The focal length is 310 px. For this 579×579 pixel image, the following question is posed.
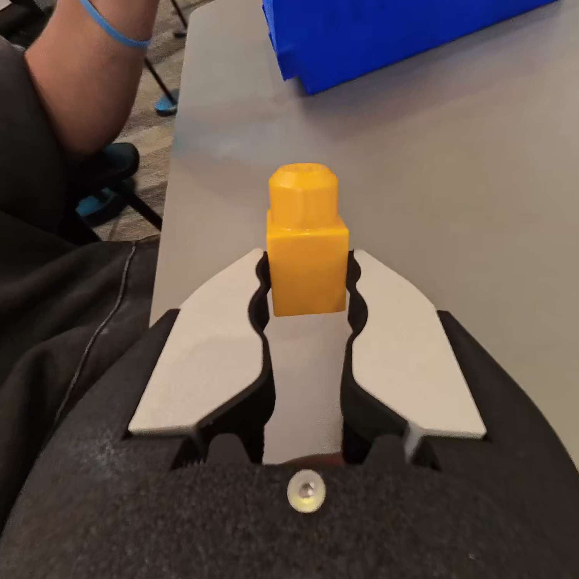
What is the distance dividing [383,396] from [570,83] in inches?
12.69

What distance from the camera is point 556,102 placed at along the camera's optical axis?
8.82 inches

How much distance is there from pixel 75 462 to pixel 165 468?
17mm

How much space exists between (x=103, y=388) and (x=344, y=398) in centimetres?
5.5

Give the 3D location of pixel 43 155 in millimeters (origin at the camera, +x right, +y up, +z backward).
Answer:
(-272, 150, -359)

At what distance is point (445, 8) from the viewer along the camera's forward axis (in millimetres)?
265

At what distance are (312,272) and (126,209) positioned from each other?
174.5cm

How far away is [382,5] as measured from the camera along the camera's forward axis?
257 mm

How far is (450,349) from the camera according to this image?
0.078 meters

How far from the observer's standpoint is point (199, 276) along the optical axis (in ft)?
0.864

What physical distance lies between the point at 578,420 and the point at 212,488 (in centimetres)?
18.1

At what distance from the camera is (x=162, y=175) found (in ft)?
5.399

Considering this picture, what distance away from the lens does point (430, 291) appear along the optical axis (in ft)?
0.638

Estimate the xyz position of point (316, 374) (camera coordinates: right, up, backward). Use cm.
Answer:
(1.8, -5.4, -19.6)

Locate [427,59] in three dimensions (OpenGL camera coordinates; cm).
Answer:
(14.0, 23.2, -29.4)

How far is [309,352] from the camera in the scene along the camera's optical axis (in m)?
0.204

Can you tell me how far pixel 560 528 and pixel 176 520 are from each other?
5.9 centimetres

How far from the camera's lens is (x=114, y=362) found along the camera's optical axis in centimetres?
32.0
